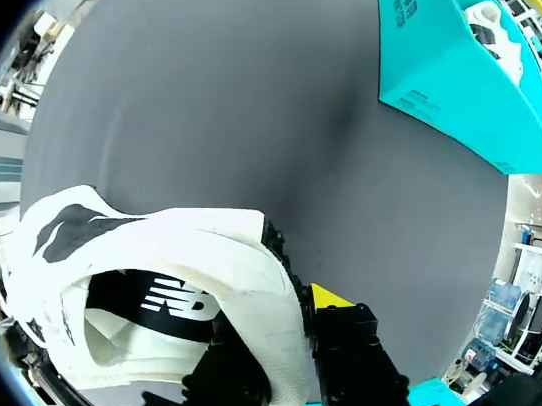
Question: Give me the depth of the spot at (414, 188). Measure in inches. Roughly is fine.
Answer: 8in.

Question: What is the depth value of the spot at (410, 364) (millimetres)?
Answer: 205mm.

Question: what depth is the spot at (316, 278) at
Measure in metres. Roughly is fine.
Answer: 0.20m.

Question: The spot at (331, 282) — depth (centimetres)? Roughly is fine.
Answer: 20cm.

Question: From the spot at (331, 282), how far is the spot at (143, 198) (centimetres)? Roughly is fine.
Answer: 21cm.

